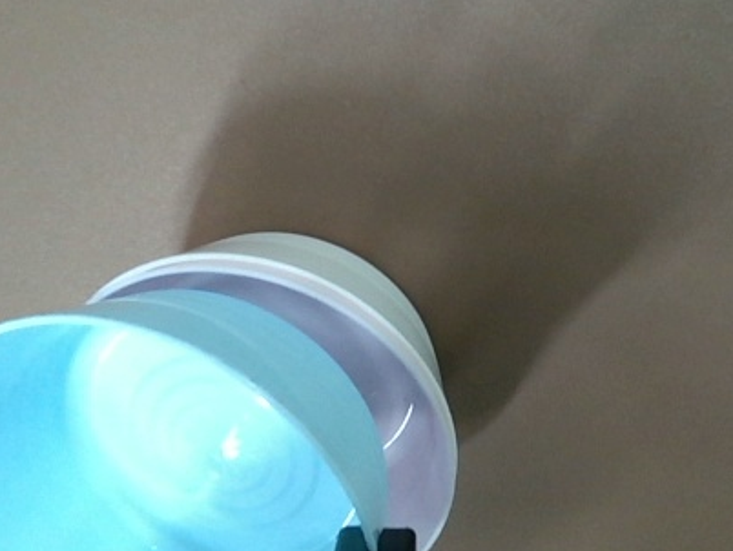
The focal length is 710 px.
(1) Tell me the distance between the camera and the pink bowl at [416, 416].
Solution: approx. 21.0 cm
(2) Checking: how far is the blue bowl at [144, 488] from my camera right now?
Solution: approx. 20.2 cm
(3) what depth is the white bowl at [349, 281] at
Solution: approx. 19.8 cm
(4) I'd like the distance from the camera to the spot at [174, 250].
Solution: approx. 22.9 cm
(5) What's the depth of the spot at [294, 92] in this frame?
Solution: approx. 20.3 cm
